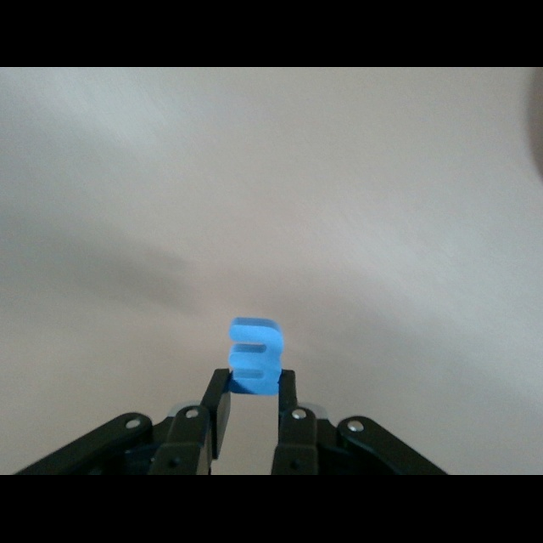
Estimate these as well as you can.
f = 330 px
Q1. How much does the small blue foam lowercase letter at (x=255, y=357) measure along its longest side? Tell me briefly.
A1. 35 mm or so.

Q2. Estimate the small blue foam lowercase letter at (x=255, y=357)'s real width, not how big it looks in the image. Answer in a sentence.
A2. It measures about 24 mm.

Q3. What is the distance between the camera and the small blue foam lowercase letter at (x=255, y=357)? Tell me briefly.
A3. Roughly 147 mm.

